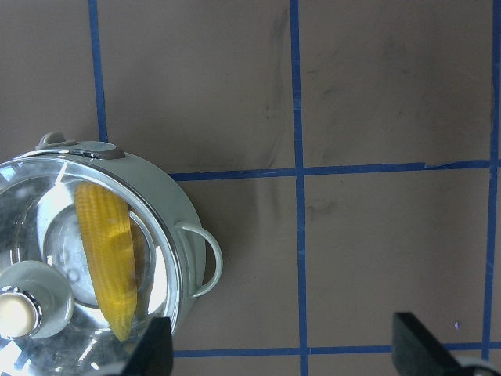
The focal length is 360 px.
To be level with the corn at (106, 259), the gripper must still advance 213 millimeters.
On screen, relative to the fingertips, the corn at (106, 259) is higher.
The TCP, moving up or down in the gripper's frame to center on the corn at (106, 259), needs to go 36 millimeters down.
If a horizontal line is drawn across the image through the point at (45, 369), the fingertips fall above it.
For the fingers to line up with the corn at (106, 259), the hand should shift 164 millimeters to the left.
